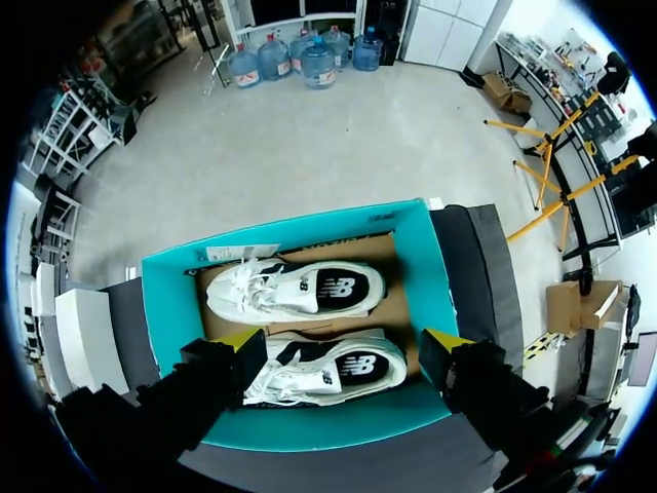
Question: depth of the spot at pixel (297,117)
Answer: around 4.4 ft

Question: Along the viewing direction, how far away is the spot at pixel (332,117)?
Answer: around 4.5 ft

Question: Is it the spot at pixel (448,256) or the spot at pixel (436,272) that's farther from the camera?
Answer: the spot at pixel (448,256)

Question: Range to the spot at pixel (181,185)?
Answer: around 4.0 ft

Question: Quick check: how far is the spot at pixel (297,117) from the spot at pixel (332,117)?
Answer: around 0.9 ft

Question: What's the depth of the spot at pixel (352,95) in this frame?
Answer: around 4.7 ft

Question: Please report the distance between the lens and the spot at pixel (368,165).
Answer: around 4.2 ft

